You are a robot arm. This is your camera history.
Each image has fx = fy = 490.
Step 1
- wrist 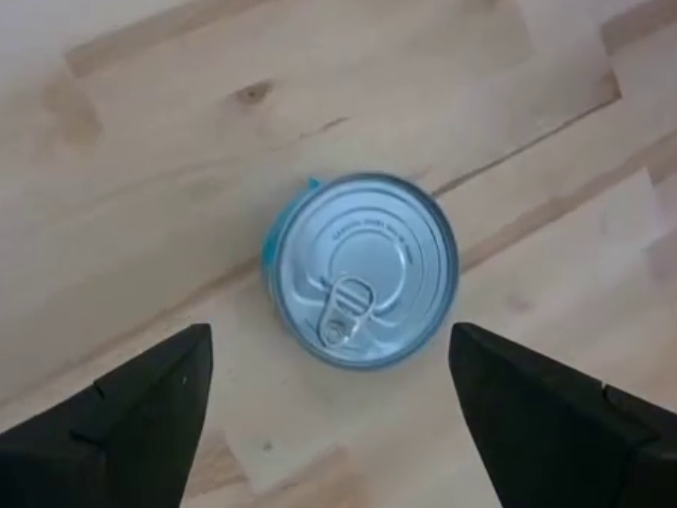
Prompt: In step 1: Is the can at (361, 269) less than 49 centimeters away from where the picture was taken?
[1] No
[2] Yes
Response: 2

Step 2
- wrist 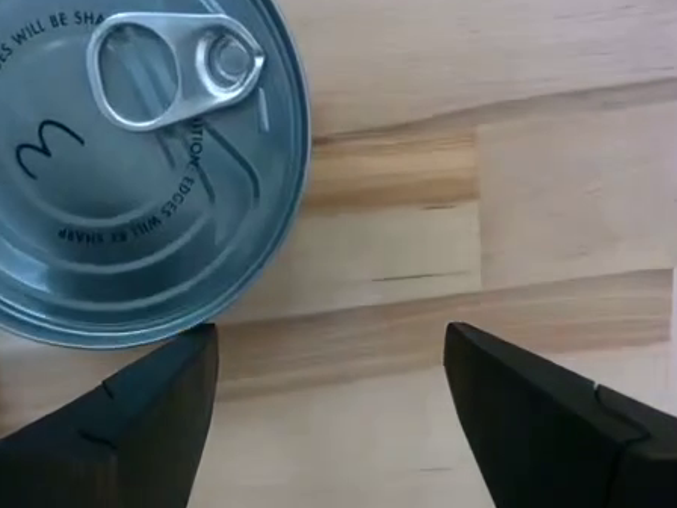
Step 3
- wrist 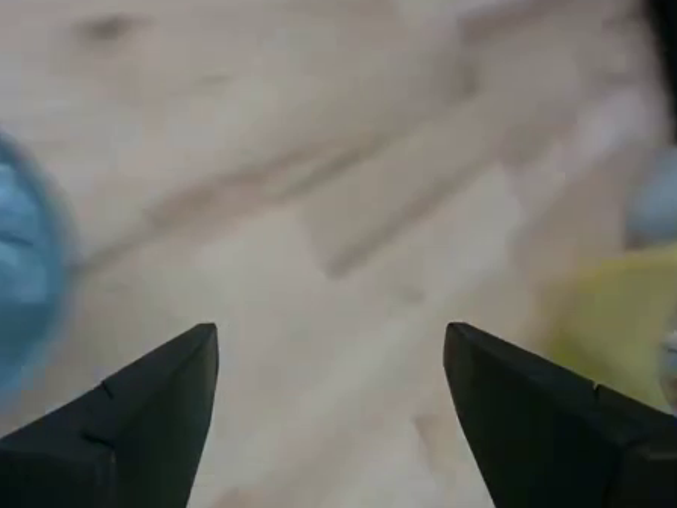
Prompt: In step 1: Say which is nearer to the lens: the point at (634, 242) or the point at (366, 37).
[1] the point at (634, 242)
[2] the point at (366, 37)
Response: 2

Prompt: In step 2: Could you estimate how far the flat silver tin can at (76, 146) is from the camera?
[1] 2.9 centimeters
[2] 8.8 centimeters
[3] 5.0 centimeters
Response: 2

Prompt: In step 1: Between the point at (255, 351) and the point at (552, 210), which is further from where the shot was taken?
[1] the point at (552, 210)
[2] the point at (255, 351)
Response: 1

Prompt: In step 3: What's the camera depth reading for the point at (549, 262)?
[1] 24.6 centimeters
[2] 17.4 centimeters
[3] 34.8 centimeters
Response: 3

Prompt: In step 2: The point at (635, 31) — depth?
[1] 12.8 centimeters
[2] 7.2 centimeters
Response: 1

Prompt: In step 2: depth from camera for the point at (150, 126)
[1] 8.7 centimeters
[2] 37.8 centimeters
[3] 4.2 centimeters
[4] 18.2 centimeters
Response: 1

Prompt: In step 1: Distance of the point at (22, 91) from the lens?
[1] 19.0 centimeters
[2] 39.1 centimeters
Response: 1

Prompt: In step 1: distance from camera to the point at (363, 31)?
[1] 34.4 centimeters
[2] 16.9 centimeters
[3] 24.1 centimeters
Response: 3

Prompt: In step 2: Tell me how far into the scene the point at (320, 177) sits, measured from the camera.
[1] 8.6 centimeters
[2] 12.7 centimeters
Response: 2

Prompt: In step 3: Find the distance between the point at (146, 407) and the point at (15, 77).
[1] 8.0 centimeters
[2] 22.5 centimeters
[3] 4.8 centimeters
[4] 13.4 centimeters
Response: 4

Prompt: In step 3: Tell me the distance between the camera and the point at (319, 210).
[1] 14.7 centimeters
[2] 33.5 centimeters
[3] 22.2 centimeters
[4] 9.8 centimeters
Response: 3

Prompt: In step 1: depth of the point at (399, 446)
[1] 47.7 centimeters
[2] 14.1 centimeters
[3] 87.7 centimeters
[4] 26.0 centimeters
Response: 4

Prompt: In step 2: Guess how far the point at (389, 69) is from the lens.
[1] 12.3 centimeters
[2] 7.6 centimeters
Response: 1

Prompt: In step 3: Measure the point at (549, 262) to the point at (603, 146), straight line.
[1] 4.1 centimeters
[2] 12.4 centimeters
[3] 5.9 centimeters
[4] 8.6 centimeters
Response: 2

